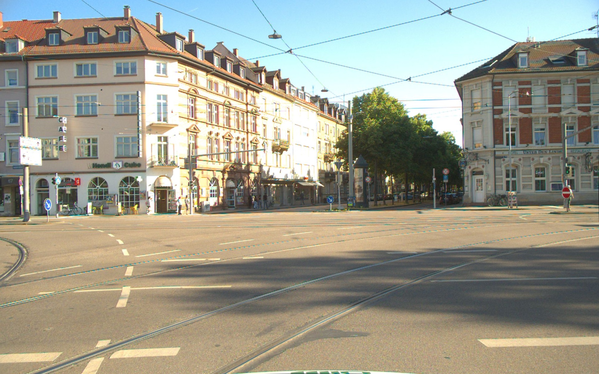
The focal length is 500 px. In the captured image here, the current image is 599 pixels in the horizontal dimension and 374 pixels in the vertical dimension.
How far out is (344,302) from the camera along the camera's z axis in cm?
677

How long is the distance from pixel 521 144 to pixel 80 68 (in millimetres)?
41351

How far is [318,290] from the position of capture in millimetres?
7692

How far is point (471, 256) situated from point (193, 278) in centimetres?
597

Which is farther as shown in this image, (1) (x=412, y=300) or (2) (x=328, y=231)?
(2) (x=328, y=231)

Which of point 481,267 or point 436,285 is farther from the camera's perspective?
point 481,267

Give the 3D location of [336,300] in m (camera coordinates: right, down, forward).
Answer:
(0.45, 1.53, 6.96)

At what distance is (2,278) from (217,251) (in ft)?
16.1

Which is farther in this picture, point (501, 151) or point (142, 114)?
point (142, 114)

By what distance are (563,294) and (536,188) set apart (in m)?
41.4

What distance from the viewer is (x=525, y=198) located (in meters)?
44.4

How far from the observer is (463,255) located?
11008 mm

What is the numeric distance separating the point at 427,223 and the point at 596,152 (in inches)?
1209

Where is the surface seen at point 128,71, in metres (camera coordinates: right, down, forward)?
(-17.66, -10.82, 50.64)

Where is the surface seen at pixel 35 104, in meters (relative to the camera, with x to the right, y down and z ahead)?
(-25.58, -7.24, 47.87)

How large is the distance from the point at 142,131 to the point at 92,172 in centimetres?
602

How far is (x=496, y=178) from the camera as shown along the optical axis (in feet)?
147

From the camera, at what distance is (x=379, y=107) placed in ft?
184

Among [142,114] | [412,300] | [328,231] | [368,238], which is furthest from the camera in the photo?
[142,114]

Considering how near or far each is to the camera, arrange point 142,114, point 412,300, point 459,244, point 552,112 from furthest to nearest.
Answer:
point 142,114 > point 552,112 > point 459,244 > point 412,300

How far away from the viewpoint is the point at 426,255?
11.3 m

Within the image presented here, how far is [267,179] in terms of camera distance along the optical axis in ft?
214

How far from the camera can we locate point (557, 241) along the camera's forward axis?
13427 millimetres
